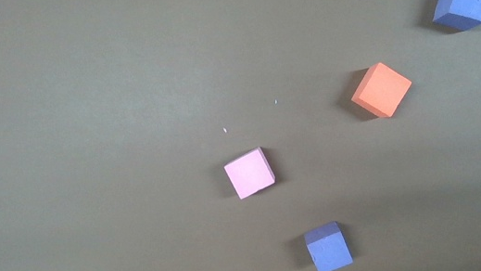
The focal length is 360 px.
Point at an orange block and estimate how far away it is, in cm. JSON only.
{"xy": [379, 94], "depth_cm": 55.5}
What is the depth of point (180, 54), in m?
0.609
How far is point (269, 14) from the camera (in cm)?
59.9
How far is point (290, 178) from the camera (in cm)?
63.7
